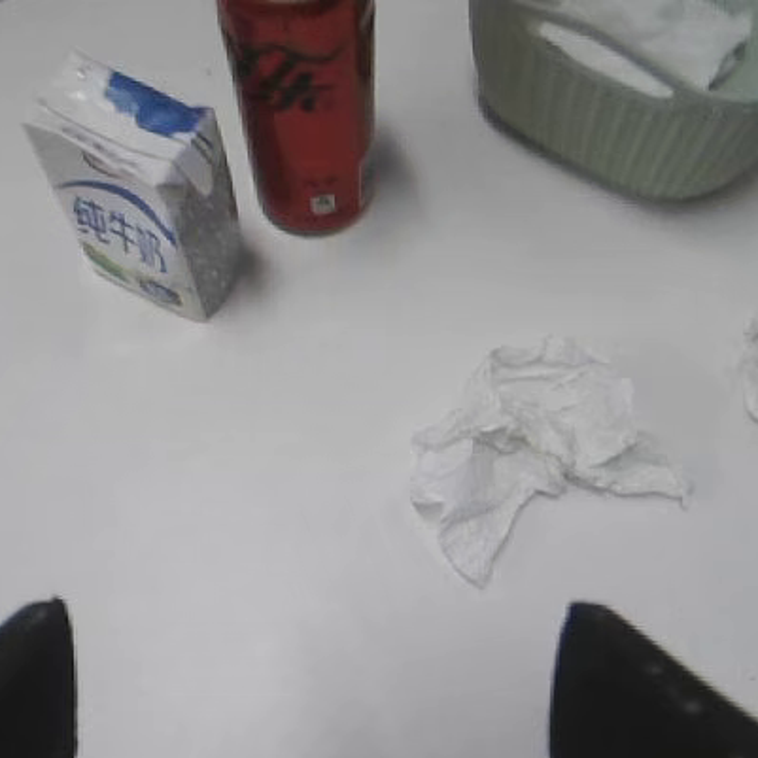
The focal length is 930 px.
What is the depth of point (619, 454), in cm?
36.5
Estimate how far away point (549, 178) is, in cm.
43.4
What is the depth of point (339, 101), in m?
0.349
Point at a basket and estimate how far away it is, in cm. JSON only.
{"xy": [677, 146], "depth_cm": 36.9}
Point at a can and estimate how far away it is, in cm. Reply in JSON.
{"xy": [299, 55], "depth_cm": 32.4}
